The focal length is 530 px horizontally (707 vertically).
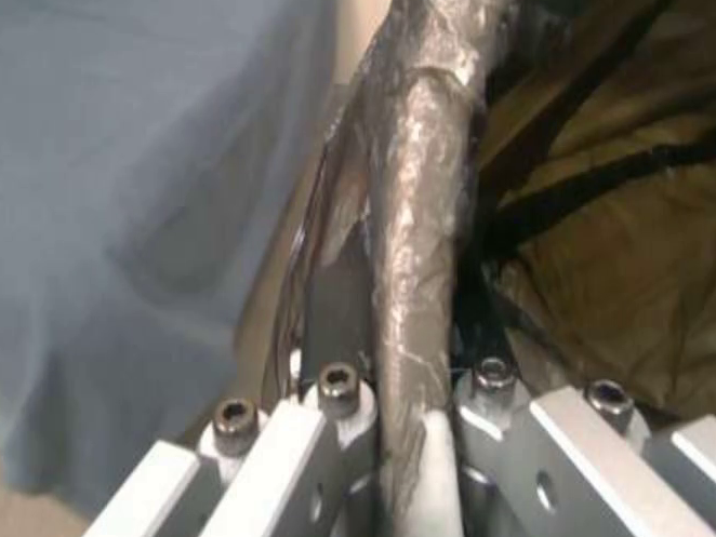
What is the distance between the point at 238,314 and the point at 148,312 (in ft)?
0.513

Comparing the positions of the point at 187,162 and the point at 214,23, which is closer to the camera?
the point at 187,162

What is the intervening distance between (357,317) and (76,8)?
774mm

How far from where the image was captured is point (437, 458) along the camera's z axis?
9.4 centimetres

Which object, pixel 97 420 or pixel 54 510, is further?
pixel 54 510

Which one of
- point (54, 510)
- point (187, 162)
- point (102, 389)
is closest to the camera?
point (102, 389)

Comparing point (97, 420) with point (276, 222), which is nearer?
point (97, 420)

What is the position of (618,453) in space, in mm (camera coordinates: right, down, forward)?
(38, 20, 80)

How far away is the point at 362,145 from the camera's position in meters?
0.146

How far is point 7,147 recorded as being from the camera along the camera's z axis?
511mm

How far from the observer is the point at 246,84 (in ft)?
2.070

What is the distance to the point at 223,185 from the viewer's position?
1.900 feet

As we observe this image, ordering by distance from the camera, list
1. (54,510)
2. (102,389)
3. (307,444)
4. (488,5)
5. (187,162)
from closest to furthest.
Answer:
1. (307,444)
2. (488,5)
3. (102,389)
4. (187,162)
5. (54,510)

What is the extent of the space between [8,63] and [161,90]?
0.223 meters

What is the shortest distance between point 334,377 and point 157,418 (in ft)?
1.401

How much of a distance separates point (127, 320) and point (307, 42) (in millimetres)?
488

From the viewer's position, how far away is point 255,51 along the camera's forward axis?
26.07 inches

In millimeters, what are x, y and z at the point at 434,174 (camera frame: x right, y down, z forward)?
(15, -14, 106)

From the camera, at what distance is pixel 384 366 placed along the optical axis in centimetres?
10.2

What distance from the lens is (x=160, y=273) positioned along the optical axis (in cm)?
47.5

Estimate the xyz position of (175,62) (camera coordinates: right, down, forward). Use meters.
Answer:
(-0.214, -0.181, 0.612)

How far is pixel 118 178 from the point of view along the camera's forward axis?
0.473 meters
